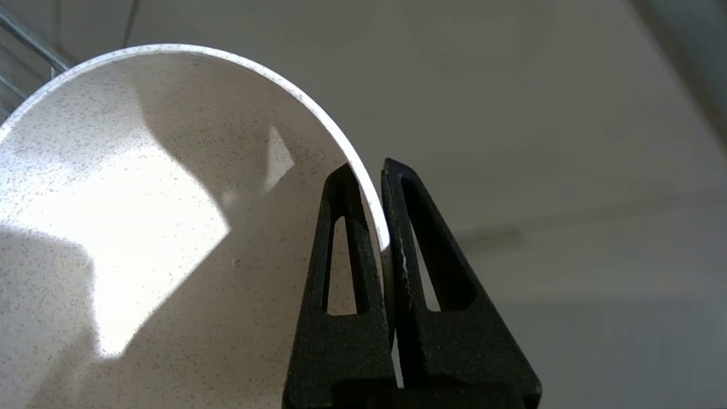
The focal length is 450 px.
What is the depth value of the point at (587,26), in centimeters? 21 cm
How far away from the viewer does the point at (336,51) sit, in centimeters? 28 cm
How far is the point at (664,215) from where the picture was taken, in centimeters? 28 cm
Give the depth of the point at (279,37) relative to the camera. (Unit: centimeters) 29 cm
Could you estimate how far the point at (108,230) is from the camera, in centimeters? 17 cm
Not the pixel distance, the real one: how far is the point at (587,26) from the point at (336,51), in centimeters? 14 cm
Which has the larger depth value, the point at (70,179) or the point at (566,59)? The point at (566,59)
